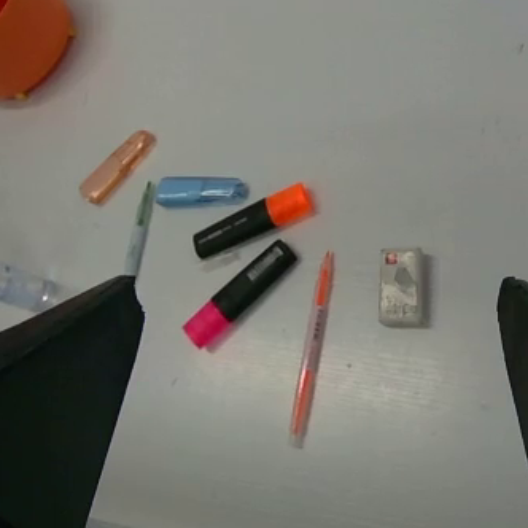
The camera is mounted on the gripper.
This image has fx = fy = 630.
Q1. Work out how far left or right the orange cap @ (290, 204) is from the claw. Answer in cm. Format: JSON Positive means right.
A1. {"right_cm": -3.7}

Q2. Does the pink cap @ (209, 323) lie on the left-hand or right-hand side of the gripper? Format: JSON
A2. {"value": "left"}

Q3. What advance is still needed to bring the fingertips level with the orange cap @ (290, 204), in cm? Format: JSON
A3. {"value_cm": 24.5}

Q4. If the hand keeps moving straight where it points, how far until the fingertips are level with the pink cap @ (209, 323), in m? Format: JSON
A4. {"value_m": 0.164}

